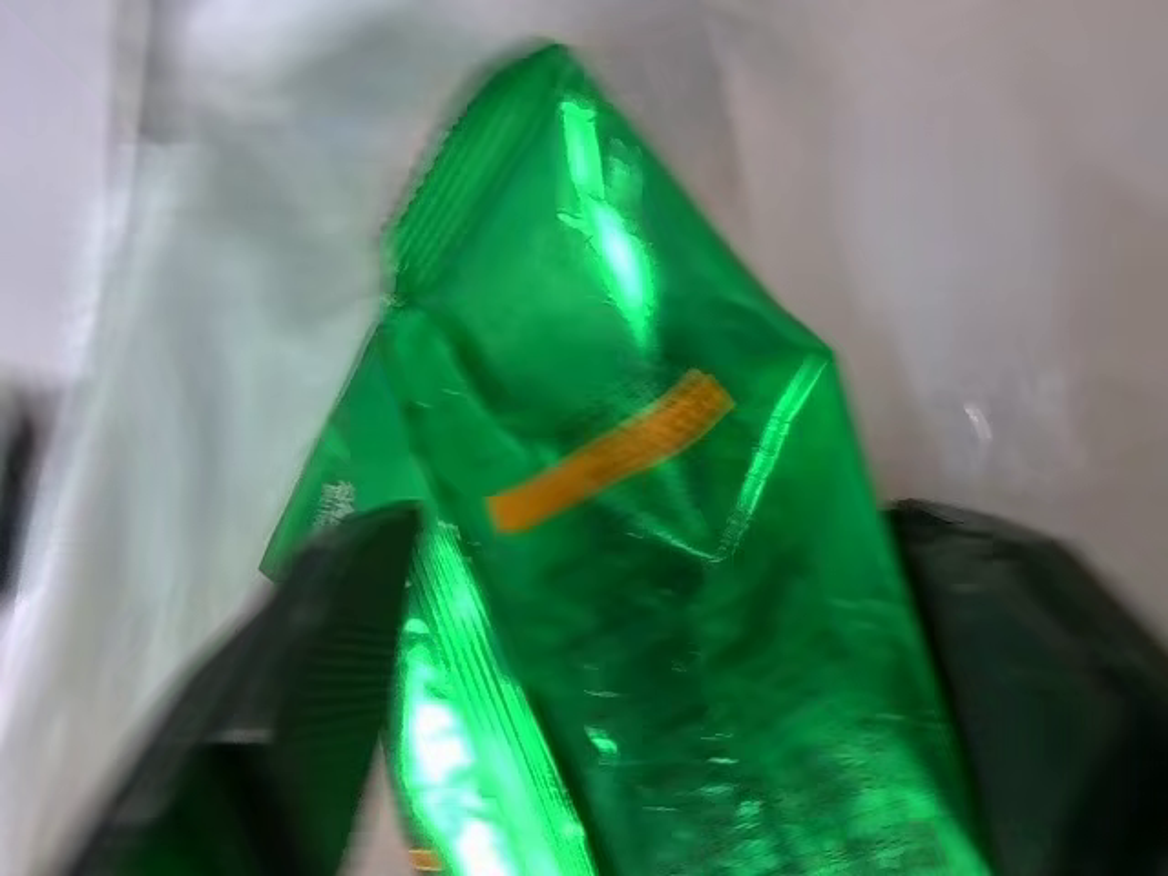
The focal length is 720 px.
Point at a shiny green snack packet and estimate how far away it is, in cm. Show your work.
Location: (630, 433)
Edge pixels: (466, 567), (852, 428)
Apparent size = √((852 − 466)² + (567 − 428)²) = 410 px
True size ≈ 5.8 cm
Depth = focal length × true size ÷ apparent size = 720 × 5.8 ÷ 410 = 10.2 cm
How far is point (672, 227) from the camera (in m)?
0.104
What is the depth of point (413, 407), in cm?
11.4
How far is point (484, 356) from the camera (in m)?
0.113
